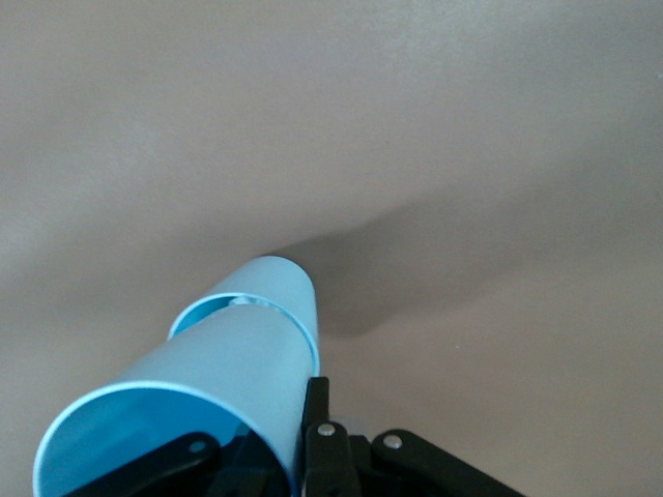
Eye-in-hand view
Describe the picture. A black gripper holds a light blue cup-like object whose far end sits inside another one, above a plain greyish surface with a soft shadow.
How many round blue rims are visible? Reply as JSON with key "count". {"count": 2}
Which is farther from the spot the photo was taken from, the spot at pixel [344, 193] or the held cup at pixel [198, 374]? spot at pixel [344, 193]
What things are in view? Light blue cup-like objects, a black gripper and a plain greyish surface are in view.
